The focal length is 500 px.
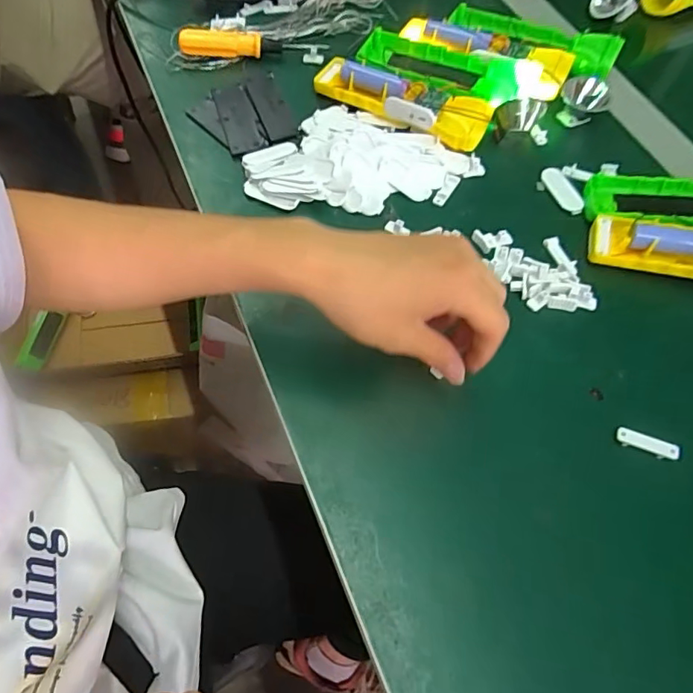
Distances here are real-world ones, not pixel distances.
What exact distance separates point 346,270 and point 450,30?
1.242ft

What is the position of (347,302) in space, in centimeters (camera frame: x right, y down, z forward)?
(-0.3, -2.4, 29.1)

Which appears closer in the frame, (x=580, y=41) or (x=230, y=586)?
(x=230, y=586)

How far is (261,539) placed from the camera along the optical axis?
0.511m

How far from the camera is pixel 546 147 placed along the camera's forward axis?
514 millimetres

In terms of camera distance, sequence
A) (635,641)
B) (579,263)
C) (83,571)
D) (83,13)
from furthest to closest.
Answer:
(83,13) → (579,263) → (635,641) → (83,571)

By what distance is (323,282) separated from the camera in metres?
0.286

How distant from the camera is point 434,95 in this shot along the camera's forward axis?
47.8 cm

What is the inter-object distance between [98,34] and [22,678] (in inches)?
38.41

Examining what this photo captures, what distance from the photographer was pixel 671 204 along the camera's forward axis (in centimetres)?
47.7

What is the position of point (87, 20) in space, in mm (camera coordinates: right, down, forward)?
(-446, -549, 828)

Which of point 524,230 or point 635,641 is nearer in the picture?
point 635,641

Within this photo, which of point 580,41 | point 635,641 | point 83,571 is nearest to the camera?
point 83,571

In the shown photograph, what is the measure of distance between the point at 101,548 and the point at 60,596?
35 mm

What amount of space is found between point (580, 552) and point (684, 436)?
0.108m

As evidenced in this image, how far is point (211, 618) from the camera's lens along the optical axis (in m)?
0.462

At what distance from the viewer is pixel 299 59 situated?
0.537 meters

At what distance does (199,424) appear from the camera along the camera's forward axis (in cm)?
85.5

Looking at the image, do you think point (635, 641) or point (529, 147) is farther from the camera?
point (529, 147)

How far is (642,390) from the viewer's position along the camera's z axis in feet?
1.277

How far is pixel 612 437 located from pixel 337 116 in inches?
14.23

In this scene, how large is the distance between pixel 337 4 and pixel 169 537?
585mm

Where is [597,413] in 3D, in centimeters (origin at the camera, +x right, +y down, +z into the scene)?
(17.1, 5.0, 37.9)
